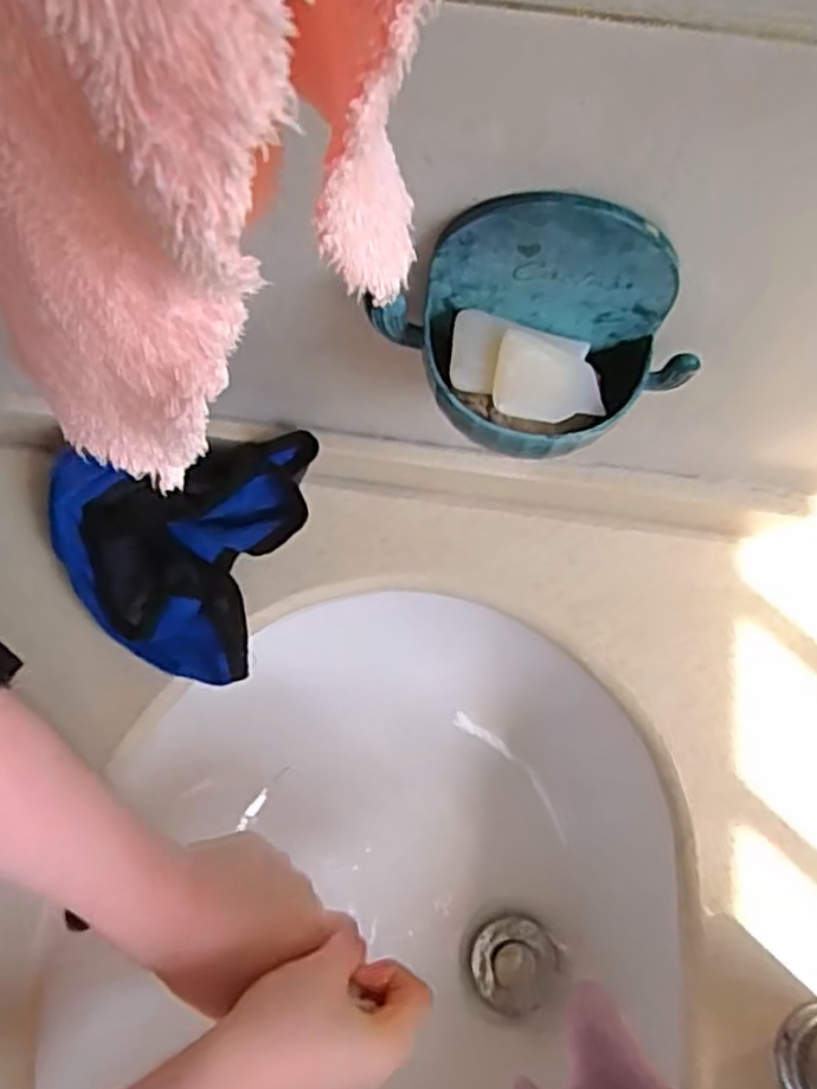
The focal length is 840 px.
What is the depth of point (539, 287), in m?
0.281
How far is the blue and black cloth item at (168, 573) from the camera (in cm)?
47.3
